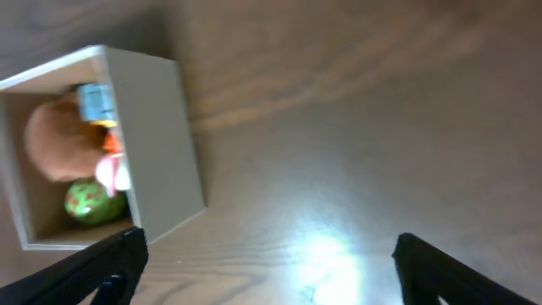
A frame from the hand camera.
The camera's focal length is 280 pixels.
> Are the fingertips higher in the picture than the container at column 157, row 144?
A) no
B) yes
A
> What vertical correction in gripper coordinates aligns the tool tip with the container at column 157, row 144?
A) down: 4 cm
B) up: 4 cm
A
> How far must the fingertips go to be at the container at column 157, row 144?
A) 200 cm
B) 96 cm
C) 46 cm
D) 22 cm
D
